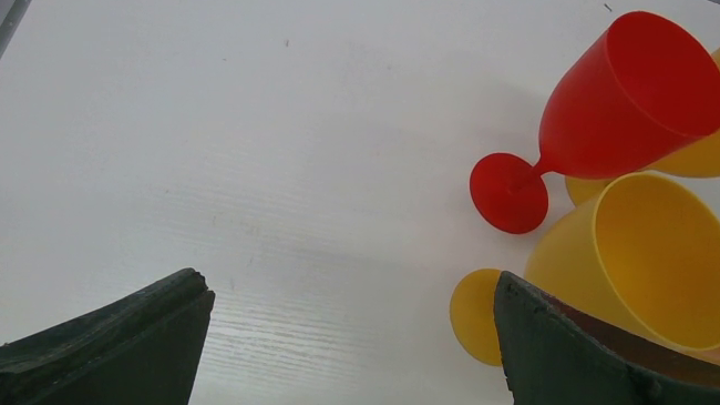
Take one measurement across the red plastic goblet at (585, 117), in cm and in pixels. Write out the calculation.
True span ≈ 18.1 cm
Edge pixels: (470, 179), (707, 53)
Span in pixels = √((707 - 470)² + (179 - 53)²) = 268 px
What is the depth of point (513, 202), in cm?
40.8
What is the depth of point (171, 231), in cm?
33.3
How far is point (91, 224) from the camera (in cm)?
32.2
